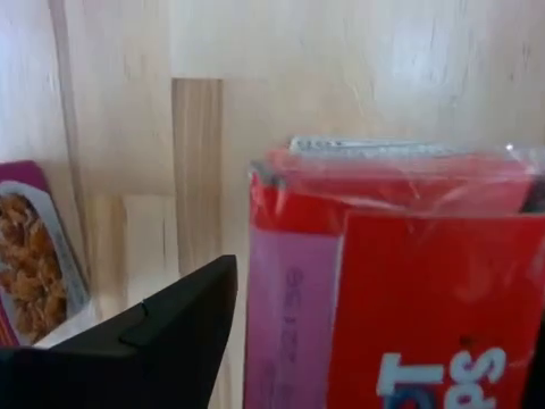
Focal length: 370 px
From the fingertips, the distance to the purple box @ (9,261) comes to 130 millimetres.
